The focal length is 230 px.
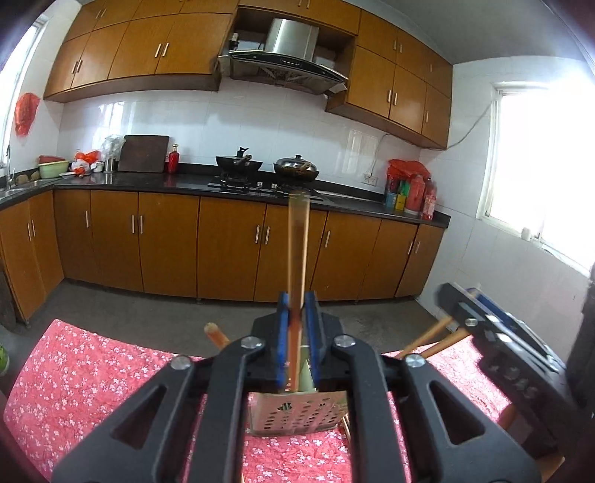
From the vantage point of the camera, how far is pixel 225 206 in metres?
1.205

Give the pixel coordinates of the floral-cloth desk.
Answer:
(93, 371)

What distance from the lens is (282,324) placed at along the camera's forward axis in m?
0.087

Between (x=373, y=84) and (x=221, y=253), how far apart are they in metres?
1.593

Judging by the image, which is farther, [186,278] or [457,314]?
[186,278]

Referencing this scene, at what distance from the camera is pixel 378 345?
4.347 feet

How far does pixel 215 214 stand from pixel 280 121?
0.954 m

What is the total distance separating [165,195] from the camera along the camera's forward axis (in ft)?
3.554

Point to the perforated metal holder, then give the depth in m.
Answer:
(293,416), 0.213 m

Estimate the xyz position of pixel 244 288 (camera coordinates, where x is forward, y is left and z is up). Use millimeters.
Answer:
(1425, 333, -296)

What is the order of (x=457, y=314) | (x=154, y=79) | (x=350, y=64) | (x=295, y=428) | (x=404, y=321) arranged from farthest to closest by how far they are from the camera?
(x=404, y=321) > (x=350, y=64) > (x=154, y=79) > (x=295, y=428) > (x=457, y=314)

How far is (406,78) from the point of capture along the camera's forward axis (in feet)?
4.408

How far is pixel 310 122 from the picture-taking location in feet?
5.508

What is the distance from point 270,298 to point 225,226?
0.579 meters

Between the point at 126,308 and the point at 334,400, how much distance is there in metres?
1.459

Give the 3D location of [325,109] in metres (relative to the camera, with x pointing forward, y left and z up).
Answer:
(1.655, -0.242, 1.109)

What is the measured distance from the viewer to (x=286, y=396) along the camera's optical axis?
0.183 meters

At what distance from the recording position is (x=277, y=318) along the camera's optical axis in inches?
3.57
